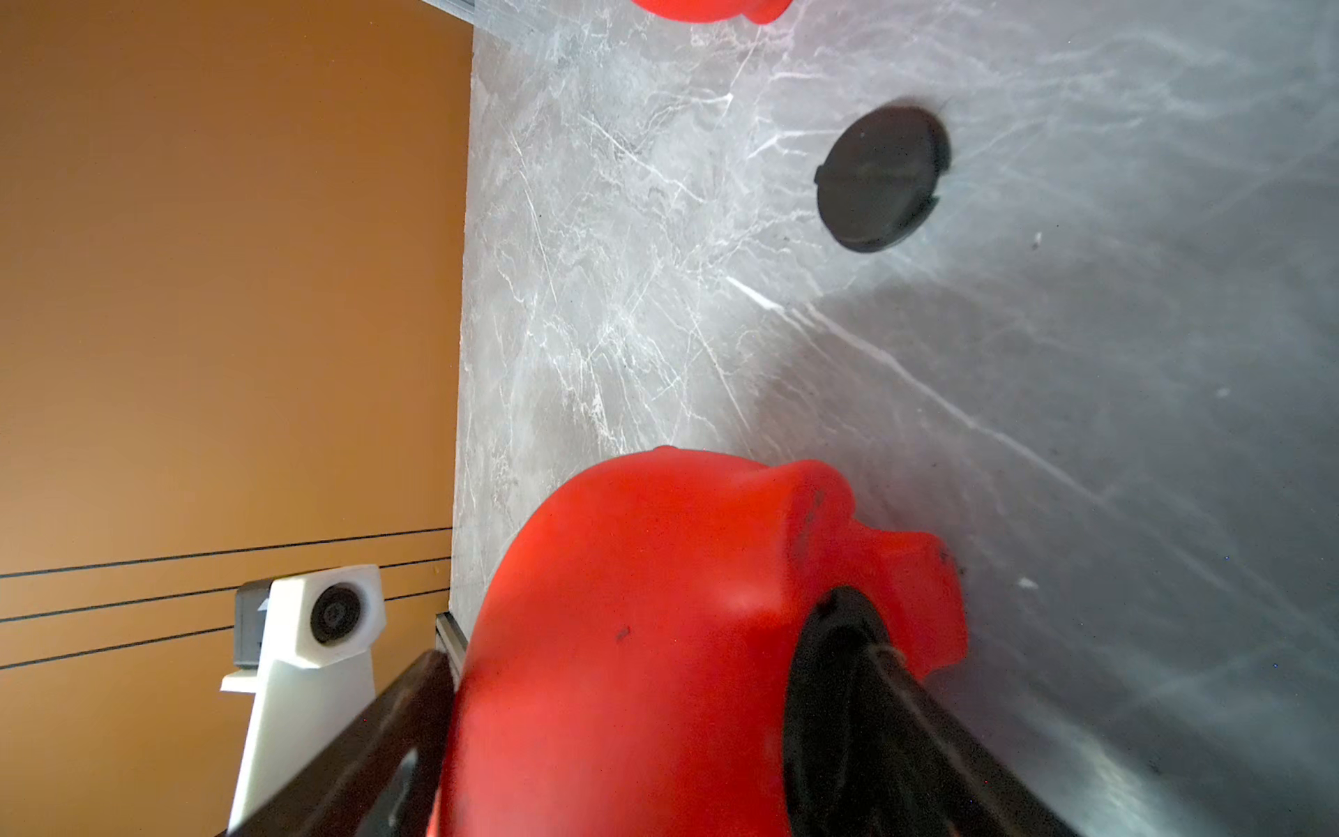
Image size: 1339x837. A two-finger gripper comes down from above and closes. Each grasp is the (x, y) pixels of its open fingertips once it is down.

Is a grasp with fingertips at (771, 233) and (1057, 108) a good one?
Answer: Yes

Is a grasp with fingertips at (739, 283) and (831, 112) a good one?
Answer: No

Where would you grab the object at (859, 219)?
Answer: [[819, 279], [951, 66]]

